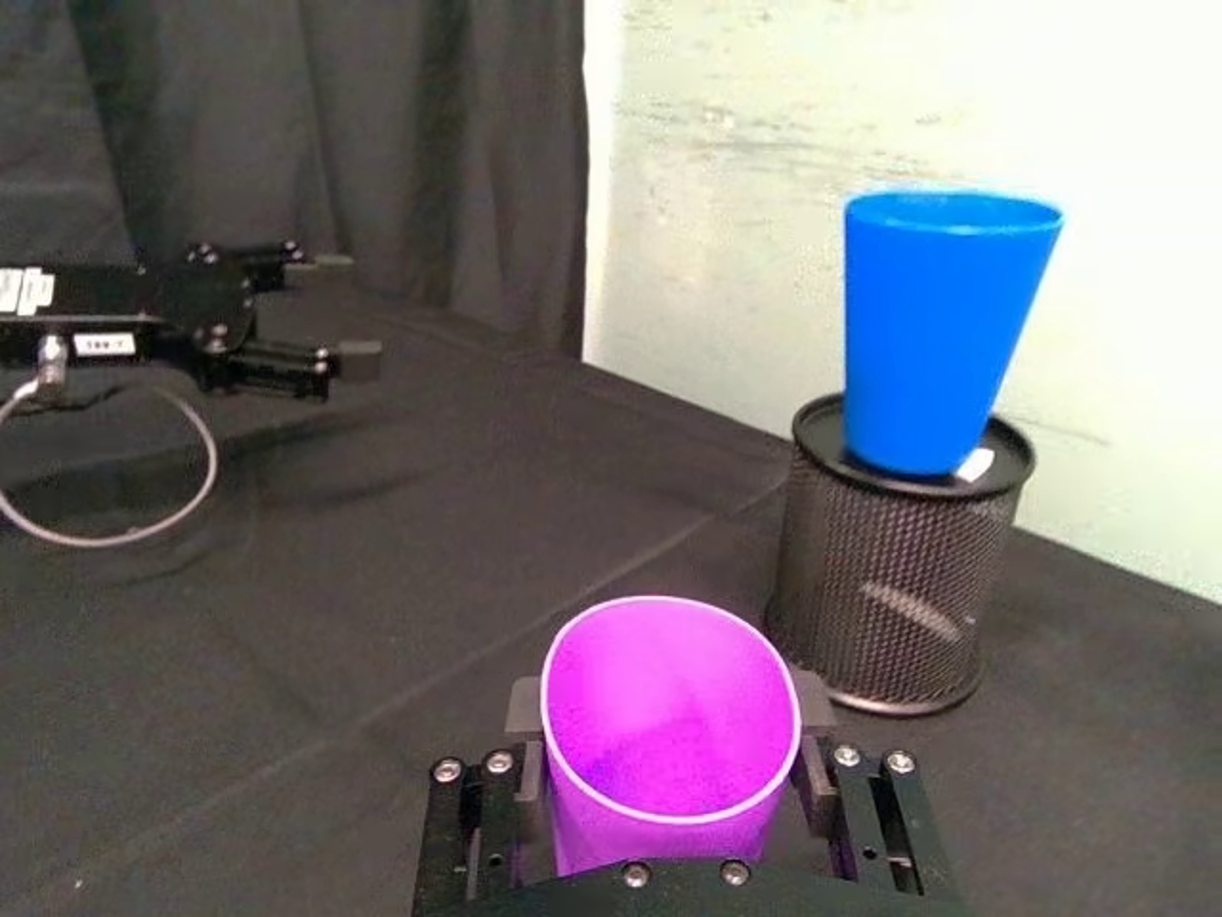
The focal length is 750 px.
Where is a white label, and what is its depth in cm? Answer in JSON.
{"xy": [90, 344], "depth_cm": 31.4}
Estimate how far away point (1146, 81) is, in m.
0.548
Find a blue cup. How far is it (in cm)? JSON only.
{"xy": [944, 266], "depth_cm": 20.8}
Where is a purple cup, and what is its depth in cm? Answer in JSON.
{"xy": [669, 698], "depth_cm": 17.1}
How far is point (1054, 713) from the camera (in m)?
0.285
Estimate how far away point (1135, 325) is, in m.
0.597
